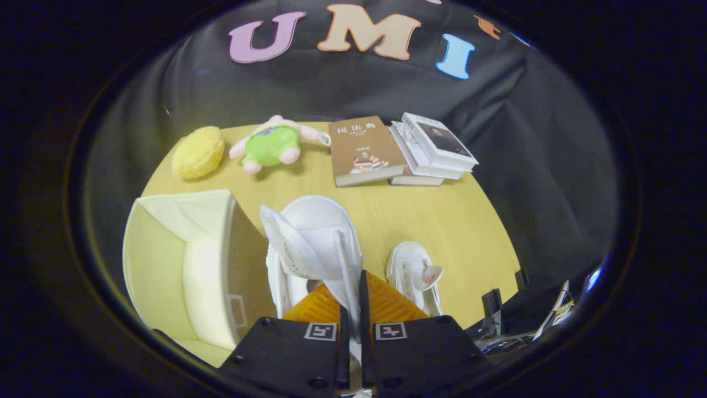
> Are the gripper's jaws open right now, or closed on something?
The jaws look closed on a white, shoe-like item.
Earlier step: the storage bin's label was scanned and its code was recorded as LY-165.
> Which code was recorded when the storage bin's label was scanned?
LY-165
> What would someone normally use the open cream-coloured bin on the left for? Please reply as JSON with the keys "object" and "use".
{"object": "cream-coloured bin", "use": "storing and organizing household items"}
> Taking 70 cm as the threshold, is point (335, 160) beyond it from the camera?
no
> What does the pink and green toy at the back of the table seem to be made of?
It seems to be made of soft plush fabric.
